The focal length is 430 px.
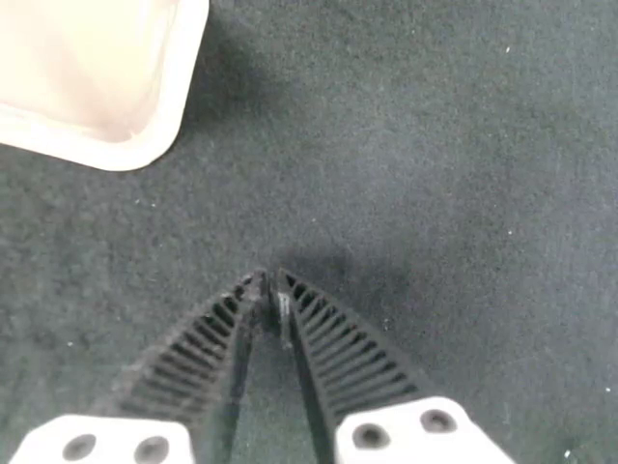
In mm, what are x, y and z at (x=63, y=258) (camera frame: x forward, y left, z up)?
(125, 75, -7)

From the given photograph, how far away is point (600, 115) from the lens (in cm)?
17.2

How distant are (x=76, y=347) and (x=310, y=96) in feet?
0.341

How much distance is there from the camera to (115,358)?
0.415 feet

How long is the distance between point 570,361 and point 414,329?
0.210 feet

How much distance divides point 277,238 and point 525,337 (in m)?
0.097

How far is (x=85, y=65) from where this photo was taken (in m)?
0.126

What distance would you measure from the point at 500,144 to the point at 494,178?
0.51 inches

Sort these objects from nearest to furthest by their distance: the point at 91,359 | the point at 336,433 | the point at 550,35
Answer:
the point at 336,433 < the point at 91,359 < the point at 550,35

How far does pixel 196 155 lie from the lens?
135mm

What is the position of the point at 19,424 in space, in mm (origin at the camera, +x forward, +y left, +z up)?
(120, 85, -53)

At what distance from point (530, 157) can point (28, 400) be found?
18.1cm

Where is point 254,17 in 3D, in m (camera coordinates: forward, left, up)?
(0.142, 0.023, 0.070)

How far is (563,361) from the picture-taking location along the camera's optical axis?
0.533 ft

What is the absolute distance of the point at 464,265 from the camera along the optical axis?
0.155 m

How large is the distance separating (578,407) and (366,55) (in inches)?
5.95

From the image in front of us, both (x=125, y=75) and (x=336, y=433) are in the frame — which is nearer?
(x=336, y=433)

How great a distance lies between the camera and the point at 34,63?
123 millimetres

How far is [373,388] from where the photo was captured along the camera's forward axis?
8.8 cm

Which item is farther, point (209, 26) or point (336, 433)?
point (209, 26)

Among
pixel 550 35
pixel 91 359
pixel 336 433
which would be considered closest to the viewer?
pixel 336 433

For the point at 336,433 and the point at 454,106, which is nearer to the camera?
the point at 336,433

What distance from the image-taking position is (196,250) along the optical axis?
0.134m
